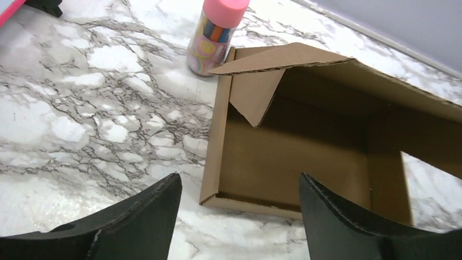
Prompt: Compute the lateral displacement of the small bottle at x=212, y=36 from the center of the fingertips.
Response: left 3.4 centimeters

Prompt: I need the approach-axis distance from the fingertips to the small bottle at x=212, y=36.
Response: 19.3 centimeters

